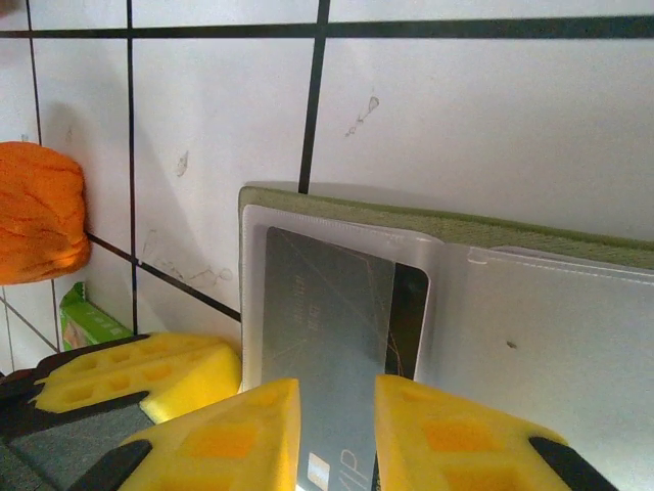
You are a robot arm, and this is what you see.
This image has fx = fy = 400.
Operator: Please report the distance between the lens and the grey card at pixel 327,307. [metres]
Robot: 0.113 m
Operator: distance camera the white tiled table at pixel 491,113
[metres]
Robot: 0.091 m
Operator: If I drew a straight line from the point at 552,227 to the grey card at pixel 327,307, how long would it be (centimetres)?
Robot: 5.9 cm
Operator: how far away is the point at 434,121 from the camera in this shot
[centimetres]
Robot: 9.9 cm
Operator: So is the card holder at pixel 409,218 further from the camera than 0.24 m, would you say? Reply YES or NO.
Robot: NO
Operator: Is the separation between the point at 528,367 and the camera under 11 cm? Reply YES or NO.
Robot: YES
